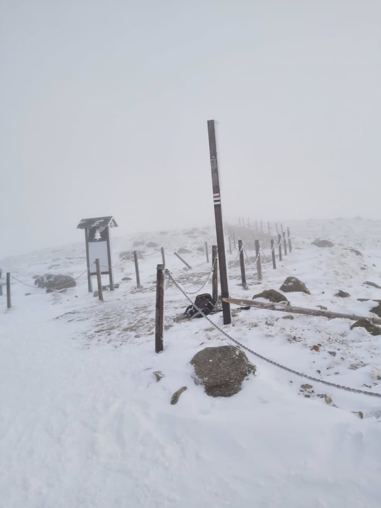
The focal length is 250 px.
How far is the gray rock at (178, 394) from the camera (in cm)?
316.6
